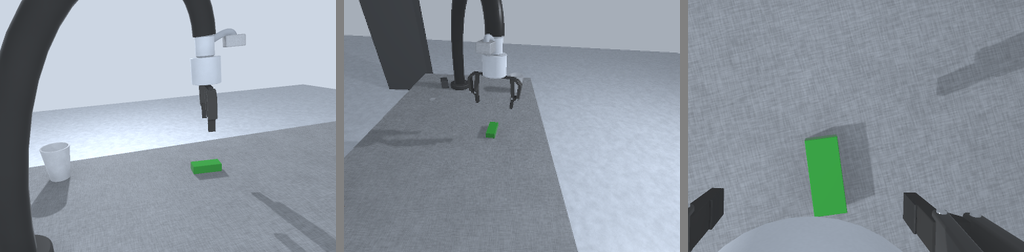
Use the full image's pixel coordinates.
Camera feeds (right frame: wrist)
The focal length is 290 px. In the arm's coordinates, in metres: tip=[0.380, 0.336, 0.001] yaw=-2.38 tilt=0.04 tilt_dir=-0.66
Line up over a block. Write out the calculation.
Block: pixel (826, 175)
Where the gripper would land: (815, 168)
Offset right in the picture ≈ 0.009 m
Offset up in the picture ≈ -0.007 m
Picture right, in the arm's axes = (cos(yaw), sin(yaw)) = (cos(-2.38), sin(-2.38)) = (-0.724, -0.690)
Picture up, in the arm's axes = (-sin(yaw), cos(yaw)) = (0.690, -0.724)
Move = offset right × picture right + offset up × picture up = 0.009 × (-0.724, -0.690) + (-0.007) × (0.690, -0.724) = (-0.011, -0.001) m
Target = tip + move = (0.380, 0.336) + (-0.011, -0.001) = (0.369, 0.335) m
Distance to move = √((-0.011)² + (-0.001)²) = 0.011 m
Already lined up (within 0.02 m)? 0.011 < 0.02, so yes
